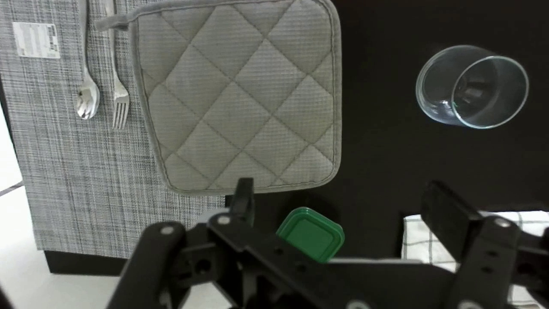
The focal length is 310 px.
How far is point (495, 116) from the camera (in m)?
0.33
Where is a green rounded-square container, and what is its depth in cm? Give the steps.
Location: (310, 234)
Edge pixels: (286, 215), (339, 250)
Apparent size = √((339 - 286)² + (250 - 215)²) = 64 px
Actual size ≈ 9.4 cm
Distance from the camera = focal length · actual size / apparent size = 310 · 9.4 / 64 = 45.5 cm
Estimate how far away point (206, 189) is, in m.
0.36
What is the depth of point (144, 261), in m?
0.09
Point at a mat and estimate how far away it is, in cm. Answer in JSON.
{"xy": [240, 99], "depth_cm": 32.2}
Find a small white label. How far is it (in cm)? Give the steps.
Location: (37, 39)
Edge pixels: (35, 57), (37, 23)
Apparent size = √((37 - 35)² + (57 - 23)²) = 34 px
Actual size ≈ 4.6 cm
Distance from the camera = focal length · actual size / apparent size = 310 · 4.6 / 34 = 41.9 cm
